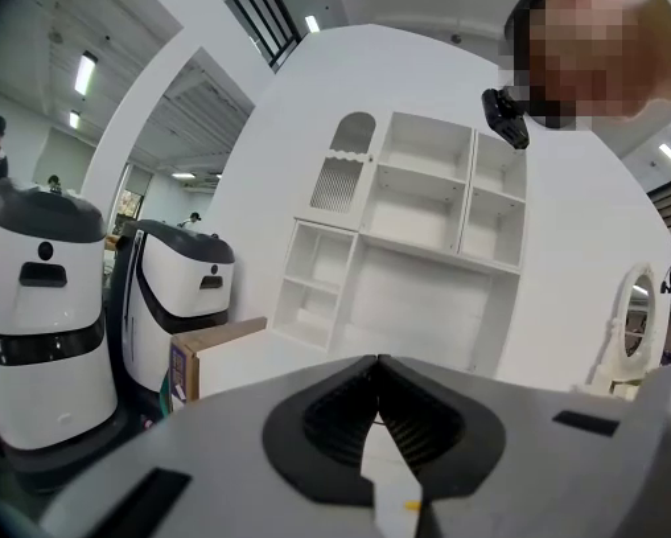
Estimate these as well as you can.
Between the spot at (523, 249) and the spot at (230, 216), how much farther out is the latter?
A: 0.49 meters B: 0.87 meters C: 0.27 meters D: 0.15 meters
B
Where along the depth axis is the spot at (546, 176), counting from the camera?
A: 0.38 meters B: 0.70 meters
B
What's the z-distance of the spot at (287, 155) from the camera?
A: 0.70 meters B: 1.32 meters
B
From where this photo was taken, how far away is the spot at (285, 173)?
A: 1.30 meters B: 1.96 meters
A
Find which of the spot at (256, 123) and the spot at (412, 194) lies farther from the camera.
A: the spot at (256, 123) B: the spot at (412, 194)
A
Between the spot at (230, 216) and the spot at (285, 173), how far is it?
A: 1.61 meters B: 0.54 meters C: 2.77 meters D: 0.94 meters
B
